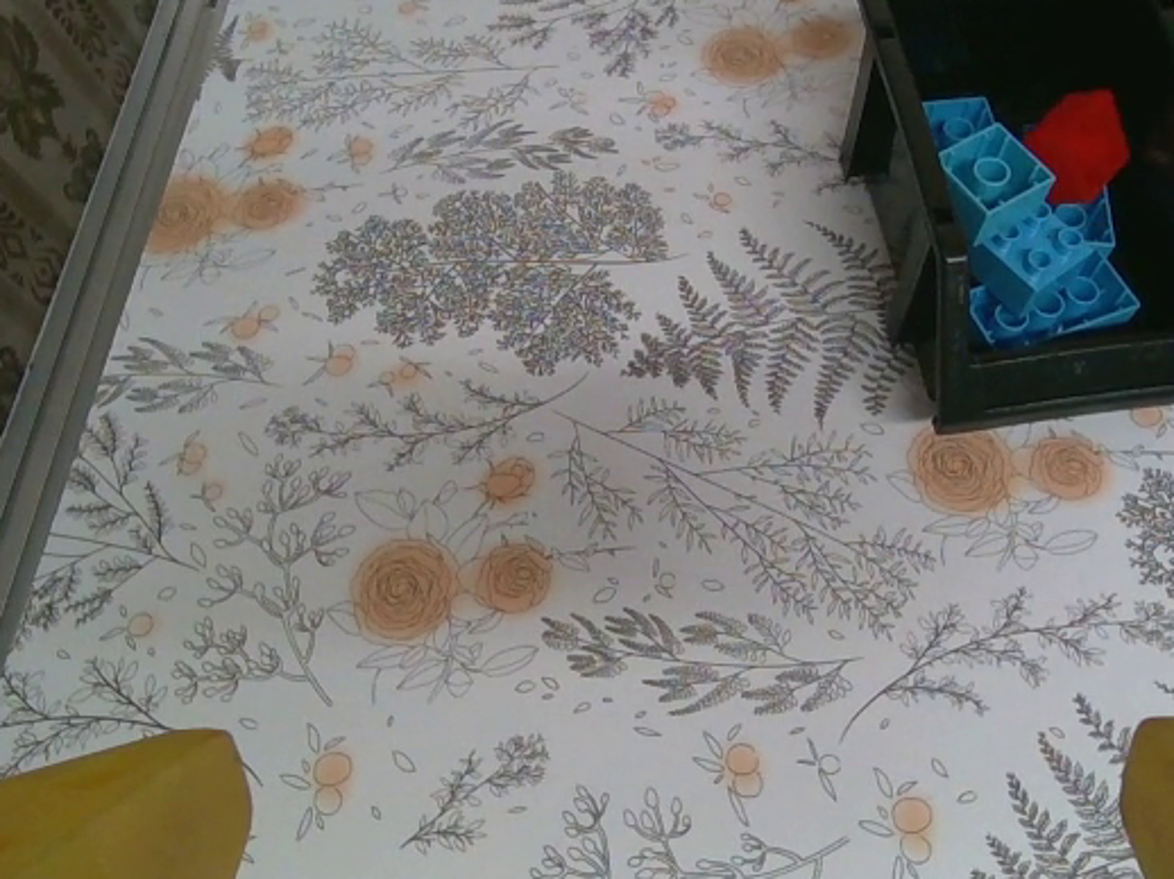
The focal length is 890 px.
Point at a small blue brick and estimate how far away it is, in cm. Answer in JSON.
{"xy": [1000, 180], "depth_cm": 34.6}
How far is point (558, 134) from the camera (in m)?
0.422
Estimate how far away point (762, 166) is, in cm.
40.9
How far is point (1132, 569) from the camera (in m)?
0.322
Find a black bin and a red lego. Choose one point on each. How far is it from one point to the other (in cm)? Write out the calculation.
Black bin: pixel (1030, 32), depth ≈ 37.3 cm
Red lego: pixel (1079, 143), depth ≈ 34.8 cm
Gap across the image ≈ 5.7 cm
Depth gap = 37.3 - 34.8 = 2.5 cm
Straight-line distance = √(gap across the image² + depth gap²) = √(5.7² + 2.5²) = 6.2 cm
